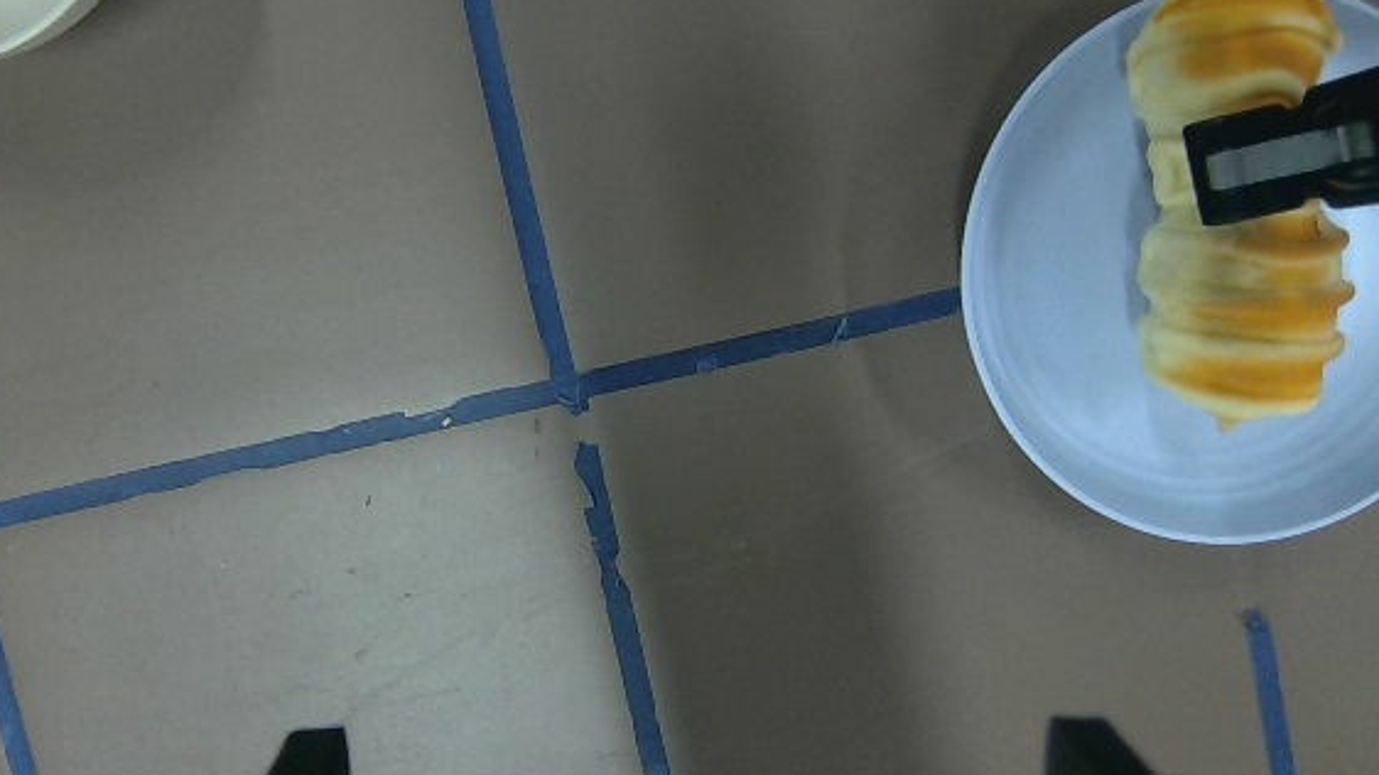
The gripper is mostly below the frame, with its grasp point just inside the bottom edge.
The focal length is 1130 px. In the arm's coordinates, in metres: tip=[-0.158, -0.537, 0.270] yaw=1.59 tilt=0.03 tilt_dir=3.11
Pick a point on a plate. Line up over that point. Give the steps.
Plate: pixel (1061, 217)
Where the gripper would land: (632, 430)
Error right in the picture ≈ 0.163 m
Error up in the picture ≈ 0.081 m
Picture right, in the arm's axes = (cos(yaw), sin(yaw)) = (cos(1.59), sin(1.59)) = (-0.019, 1.000)
Picture up, in the arm's axes = (-sin(yaw), cos(yaw)) = (-1.000, -0.019)
Move = error right × picture right + error up × picture up = 0.163 × (-0.019, 1.000) + 0.081 × (-1.000, -0.019) = (-0.084, 0.161) m
Target = tip + move = (-0.158, -0.537) + (-0.084, 0.161) = (-0.242, -0.376) m
Length of the move = √((-0.084)² + 0.161²) = 0.182 m
Lined up already (within 0.02 m)? 0.182 ≥ 0.02, so no
